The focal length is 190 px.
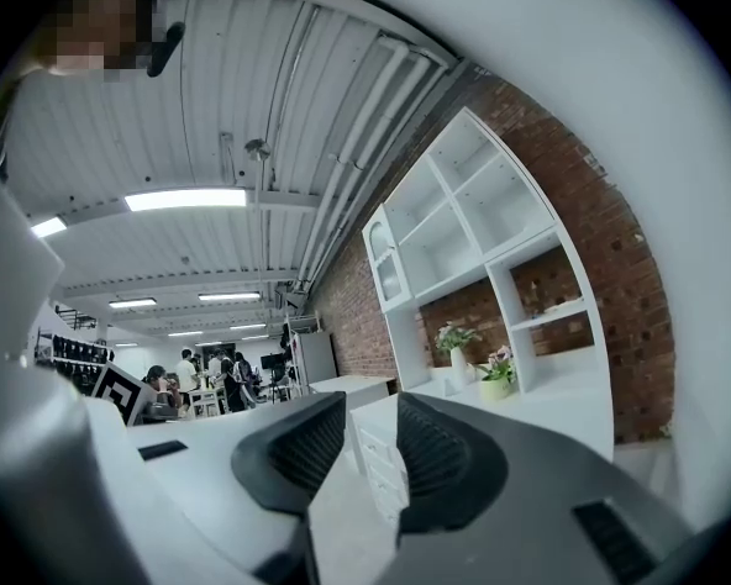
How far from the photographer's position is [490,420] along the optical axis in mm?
63

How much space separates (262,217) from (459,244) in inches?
91.48

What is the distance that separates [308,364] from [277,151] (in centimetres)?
277.7

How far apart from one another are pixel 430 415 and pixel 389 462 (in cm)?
78.1

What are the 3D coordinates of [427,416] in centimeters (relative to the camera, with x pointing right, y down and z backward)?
(3.0, 5.9, -7.6)

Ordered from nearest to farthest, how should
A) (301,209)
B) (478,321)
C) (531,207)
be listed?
1. (531,207)
2. (478,321)
3. (301,209)

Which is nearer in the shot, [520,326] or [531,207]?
[520,326]

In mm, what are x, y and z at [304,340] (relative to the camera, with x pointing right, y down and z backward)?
(-979, 755, -2842)

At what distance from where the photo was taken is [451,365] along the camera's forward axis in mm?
1087

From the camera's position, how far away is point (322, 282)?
11.077ft

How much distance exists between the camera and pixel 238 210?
75.69 inches

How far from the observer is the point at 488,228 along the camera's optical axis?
0.744 metres

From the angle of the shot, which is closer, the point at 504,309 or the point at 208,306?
the point at 504,309

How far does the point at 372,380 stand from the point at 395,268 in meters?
1.231

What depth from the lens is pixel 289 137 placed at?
1.347 meters

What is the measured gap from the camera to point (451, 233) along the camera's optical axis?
3.242 ft

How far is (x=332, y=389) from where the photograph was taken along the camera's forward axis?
163.0 cm

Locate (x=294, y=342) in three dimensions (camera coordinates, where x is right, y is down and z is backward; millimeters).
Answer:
(-1208, 842, -2987)

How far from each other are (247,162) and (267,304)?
3.149m

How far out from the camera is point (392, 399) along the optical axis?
3.030 ft

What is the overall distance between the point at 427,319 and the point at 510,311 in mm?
706

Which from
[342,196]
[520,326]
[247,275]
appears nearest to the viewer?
[520,326]

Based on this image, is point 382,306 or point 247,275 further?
point 247,275
